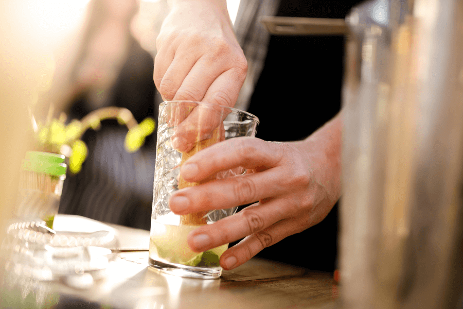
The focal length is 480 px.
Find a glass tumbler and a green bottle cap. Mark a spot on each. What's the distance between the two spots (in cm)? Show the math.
Glass tumbler: pixel (170, 156), depth ≈ 40.9 cm
Green bottle cap: pixel (45, 163), depth ≈ 51.0 cm
Difference in the image plane ≈ 14.7 cm
Depth difference = 51.0 - 40.9 = 10.1 cm
Total distance = √(difference in the image plane² + depth difference²) = √(14.7² + 10.1²) = 17.8 cm
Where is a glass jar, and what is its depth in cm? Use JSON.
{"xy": [40, 186], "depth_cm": 51.6}
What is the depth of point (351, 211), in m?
0.25
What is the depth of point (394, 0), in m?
0.24
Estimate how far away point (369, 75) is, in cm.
24.6
